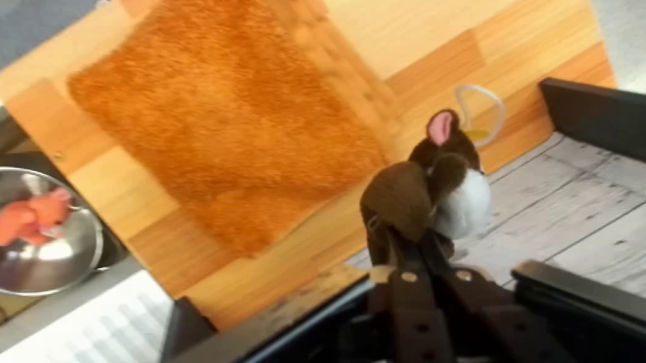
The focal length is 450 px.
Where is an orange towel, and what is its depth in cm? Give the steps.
Position in the image: (209, 96)
Edges: (144, 22), (311, 212)
Apparent size = √((311 − 144)² + (212 − 22)²) = 253 px
Physical size ≈ 16.5 cm
Distance from the camera = focal length × physical size / apparent size = 450 × 16.5 / 253 = 29.3 cm
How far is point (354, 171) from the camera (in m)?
0.323
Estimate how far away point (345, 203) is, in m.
0.355
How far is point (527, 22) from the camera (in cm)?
32.8
